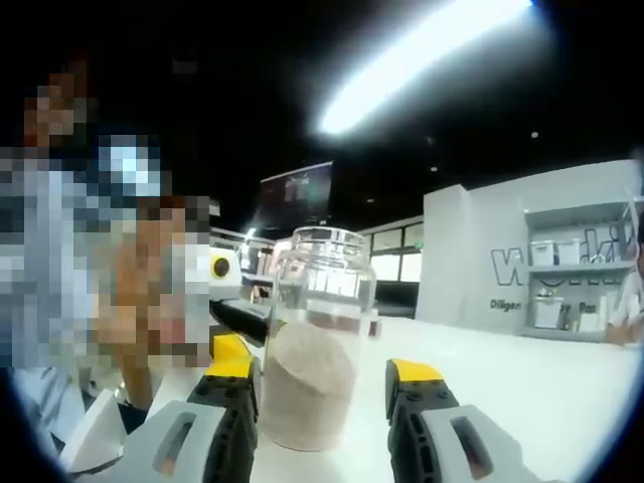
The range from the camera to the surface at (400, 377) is 8 cm.
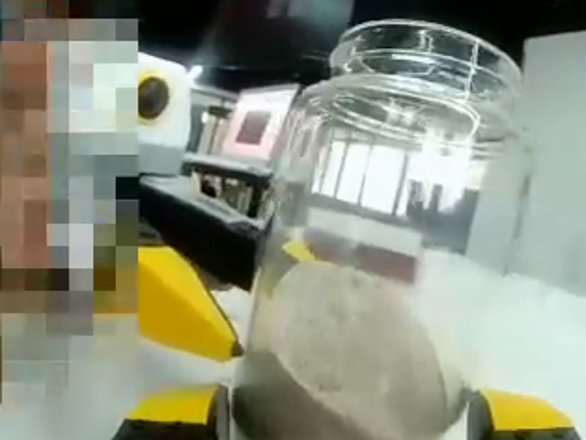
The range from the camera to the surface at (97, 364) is 20 cm.
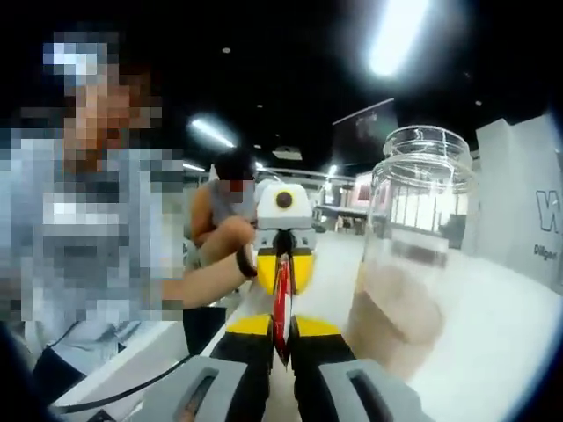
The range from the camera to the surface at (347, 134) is 107 cm.
